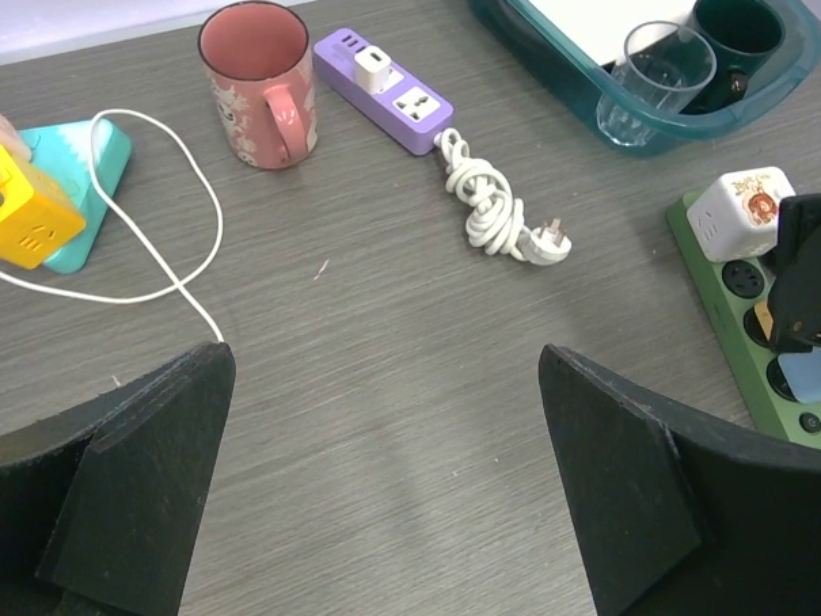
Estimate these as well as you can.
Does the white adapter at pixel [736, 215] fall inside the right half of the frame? yes
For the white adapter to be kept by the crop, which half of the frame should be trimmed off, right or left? left
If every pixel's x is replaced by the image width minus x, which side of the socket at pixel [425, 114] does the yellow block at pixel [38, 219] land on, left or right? right
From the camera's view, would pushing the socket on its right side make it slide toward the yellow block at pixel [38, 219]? yes
